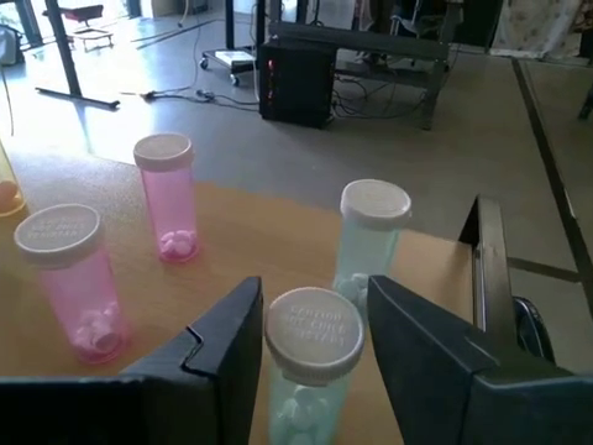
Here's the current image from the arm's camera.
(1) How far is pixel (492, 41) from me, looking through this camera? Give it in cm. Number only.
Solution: 412.3
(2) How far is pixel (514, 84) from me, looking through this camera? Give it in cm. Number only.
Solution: 377.8
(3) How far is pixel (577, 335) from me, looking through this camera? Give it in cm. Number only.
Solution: 142.6
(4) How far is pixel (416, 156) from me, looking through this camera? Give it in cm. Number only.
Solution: 251.3
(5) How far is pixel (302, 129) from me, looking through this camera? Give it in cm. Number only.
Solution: 270.7
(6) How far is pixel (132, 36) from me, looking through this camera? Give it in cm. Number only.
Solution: 410.8
